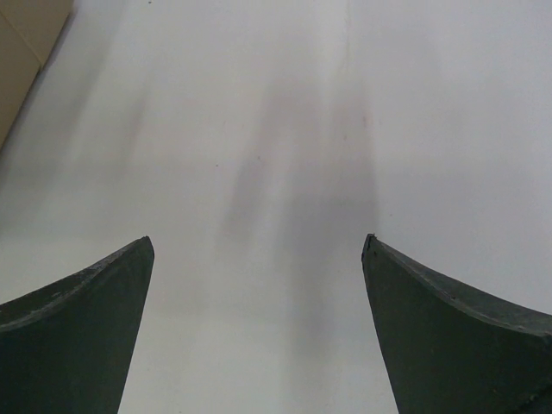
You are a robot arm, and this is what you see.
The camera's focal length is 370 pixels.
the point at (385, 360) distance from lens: 12.7 centimeters.
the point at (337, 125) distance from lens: 27.5 centimeters.
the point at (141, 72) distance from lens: 32.0 centimeters.
